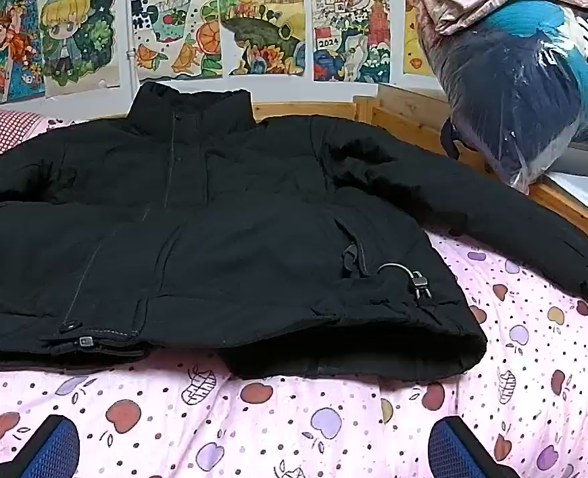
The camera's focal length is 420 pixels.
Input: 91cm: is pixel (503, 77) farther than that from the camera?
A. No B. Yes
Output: A
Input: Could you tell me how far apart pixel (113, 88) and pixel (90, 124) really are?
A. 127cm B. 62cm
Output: B
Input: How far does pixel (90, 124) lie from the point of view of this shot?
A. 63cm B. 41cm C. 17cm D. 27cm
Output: A
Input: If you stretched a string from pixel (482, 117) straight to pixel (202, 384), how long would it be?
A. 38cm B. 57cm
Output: B
